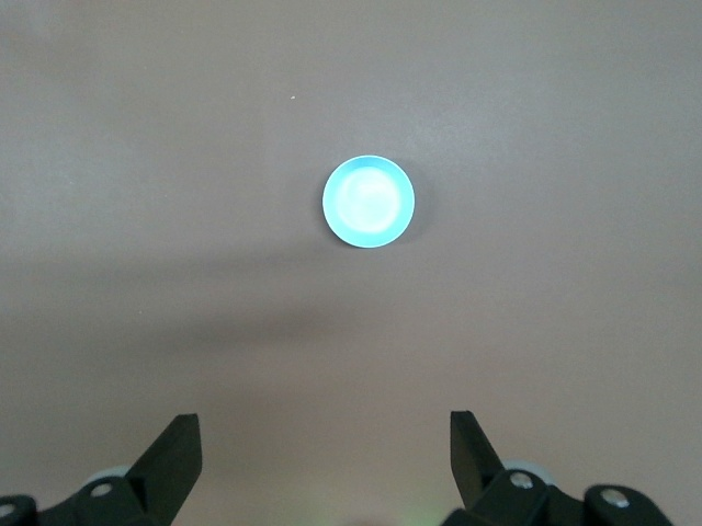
From the camera's point of view, is the point at (x=333, y=352) more than 300 mm away?
[1] Yes
[2] No

[1]

Could you tell me how far apart the point at (x=159, y=195) and the point at (x=333, y=352) really are?
[1] 3570 mm
[2] 744 mm
[3] 340 mm
[4] 1630 mm

[3]

At what distance from the camera does the point at (x=147, y=347) appear?
[1] 640 mm
[2] 1304 mm
[3] 314 mm

[1]

Compare the depth of the point at (x=541, y=47) and the point at (x=513, y=404). Which is farther?
[1] the point at (x=541, y=47)
[2] the point at (x=513, y=404)

[2]

If I'm looking through this camera, how far away is the point at (x=313, y=101)?
[1] 272 mm
[2] 577 mm

[2]

